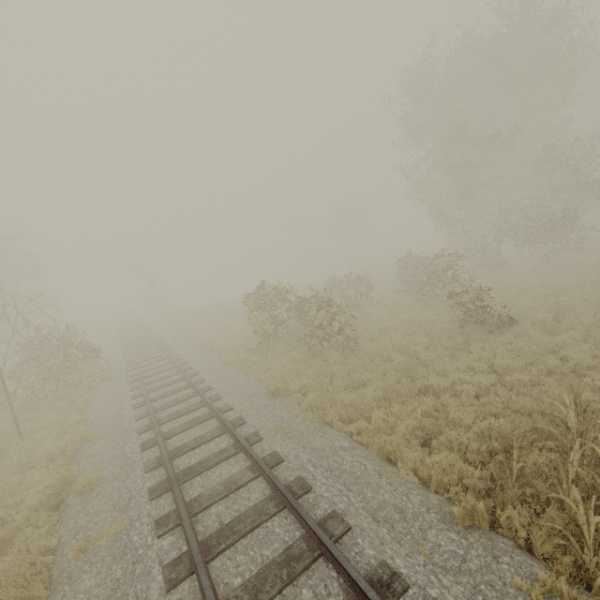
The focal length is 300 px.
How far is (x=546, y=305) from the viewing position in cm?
1245

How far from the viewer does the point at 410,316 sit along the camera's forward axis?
14.9 m

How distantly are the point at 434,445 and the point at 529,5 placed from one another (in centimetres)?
2452

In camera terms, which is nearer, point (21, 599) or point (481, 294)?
point (21, 599)

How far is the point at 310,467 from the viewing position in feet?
19.7

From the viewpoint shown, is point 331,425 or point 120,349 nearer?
point 331,425

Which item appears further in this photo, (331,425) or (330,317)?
(330,317)

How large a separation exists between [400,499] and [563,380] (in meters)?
5.95

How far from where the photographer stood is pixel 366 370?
34.9ft

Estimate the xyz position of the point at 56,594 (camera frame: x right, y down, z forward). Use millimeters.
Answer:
(-3751, 4546, 4625)

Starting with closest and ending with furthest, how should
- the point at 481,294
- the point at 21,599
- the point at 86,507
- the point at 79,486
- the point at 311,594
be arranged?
1. the point at 311,594
2. the point at 21,599
3. the point at 86,507
4. the point at 79,486
5. the point at 481,294

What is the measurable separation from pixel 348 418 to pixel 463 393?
3.07 meters

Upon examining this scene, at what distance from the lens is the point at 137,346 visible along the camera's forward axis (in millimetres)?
20125

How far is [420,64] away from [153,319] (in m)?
33.5

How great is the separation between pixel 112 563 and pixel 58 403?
436 inches

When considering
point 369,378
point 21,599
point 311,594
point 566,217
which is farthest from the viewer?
point 566,217

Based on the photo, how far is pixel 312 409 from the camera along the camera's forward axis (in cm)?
877

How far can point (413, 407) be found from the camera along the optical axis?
7785 mm

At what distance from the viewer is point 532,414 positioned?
22.7 feet

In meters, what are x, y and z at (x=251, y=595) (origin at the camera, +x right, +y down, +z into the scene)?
(-0.62, 3.79, 3.84)

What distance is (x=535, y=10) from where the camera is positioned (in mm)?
17844

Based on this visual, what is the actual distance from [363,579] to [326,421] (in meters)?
4.26

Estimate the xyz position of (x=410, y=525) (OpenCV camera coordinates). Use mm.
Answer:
(1668, 3414, 4543)
